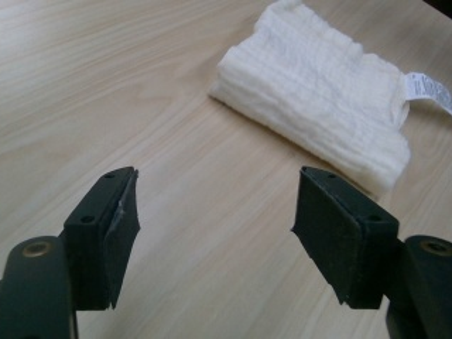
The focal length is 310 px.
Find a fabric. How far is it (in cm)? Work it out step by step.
Location: (301, 81)
Edges: (244, 41), (406, 140)
Size in pixels = √((406 − 244)² + (140 − 41)²) = 190 px
Physical size ≈ 13.5 cm
Distance = focal length × physical size ÷ size in pixels = 310 × 13.5 ÷ 190 = 22.0 cm
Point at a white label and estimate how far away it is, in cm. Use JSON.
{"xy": [424, 88], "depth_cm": 27.6}
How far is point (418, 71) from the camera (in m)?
0.32
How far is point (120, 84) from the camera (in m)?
0.21
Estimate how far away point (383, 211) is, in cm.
7.4
